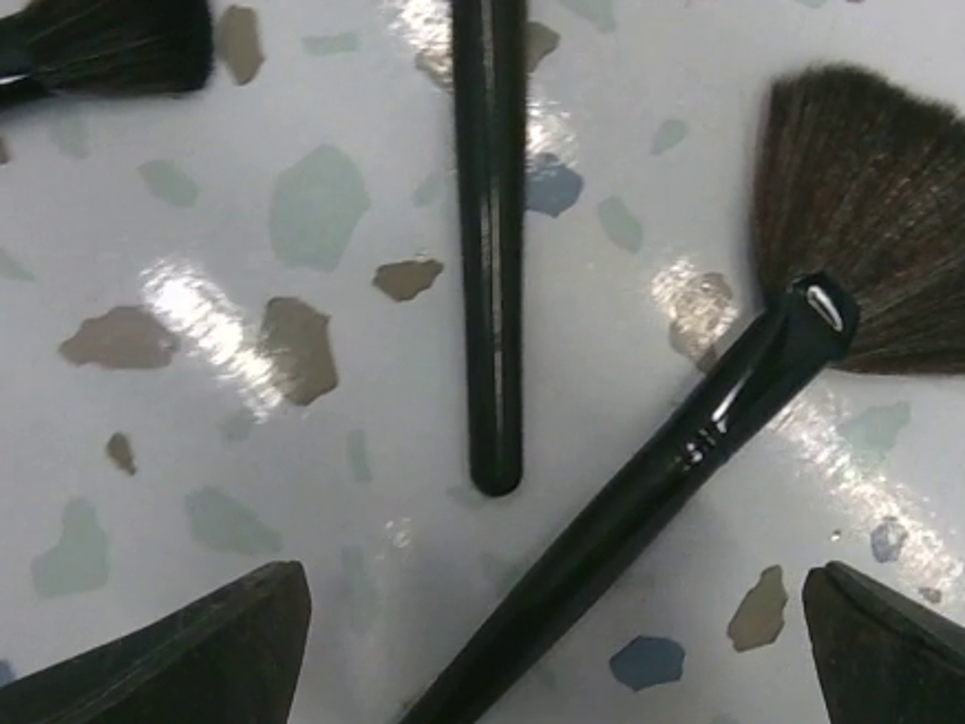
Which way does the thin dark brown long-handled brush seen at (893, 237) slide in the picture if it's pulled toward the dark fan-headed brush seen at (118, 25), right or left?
Left.
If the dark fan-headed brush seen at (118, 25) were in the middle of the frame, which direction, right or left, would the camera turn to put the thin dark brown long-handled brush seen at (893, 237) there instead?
Right.
